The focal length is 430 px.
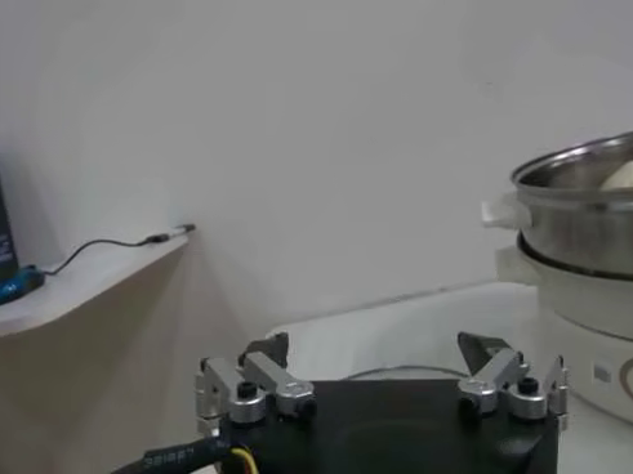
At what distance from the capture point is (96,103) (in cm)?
77.1

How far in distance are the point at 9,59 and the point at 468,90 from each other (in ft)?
2.568

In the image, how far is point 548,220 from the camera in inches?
14.24

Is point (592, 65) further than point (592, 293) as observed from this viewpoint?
Yes

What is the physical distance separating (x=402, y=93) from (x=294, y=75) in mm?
179

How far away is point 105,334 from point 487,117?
832 mm

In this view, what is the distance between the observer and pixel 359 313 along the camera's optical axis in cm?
75.5

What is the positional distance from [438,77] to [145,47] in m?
0.488

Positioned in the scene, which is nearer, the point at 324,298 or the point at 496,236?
the point at 496,236

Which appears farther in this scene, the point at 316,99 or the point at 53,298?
the point at 316,99

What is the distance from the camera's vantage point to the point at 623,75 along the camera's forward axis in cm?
61.2

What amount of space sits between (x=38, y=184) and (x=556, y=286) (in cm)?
87.8

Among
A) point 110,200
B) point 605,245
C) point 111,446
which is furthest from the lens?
point 111,446

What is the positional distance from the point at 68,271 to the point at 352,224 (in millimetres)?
451

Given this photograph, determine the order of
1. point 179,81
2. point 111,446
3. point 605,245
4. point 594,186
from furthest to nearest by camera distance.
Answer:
point 111,446 > point 179,81 > point 594,186 > point 605,245

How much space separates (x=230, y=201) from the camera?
30.44 inches

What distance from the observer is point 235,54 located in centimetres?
70.9

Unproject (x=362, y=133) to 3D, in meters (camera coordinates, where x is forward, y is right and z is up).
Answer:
(0.704, 0.078, 0.171)

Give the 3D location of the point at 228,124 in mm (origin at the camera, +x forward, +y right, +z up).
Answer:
(740, -147, 191)

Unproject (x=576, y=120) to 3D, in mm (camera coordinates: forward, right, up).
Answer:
(640, 411, 184)

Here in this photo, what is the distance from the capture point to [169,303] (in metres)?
0.846

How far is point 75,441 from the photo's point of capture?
3.189 ft

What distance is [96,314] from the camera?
879mm
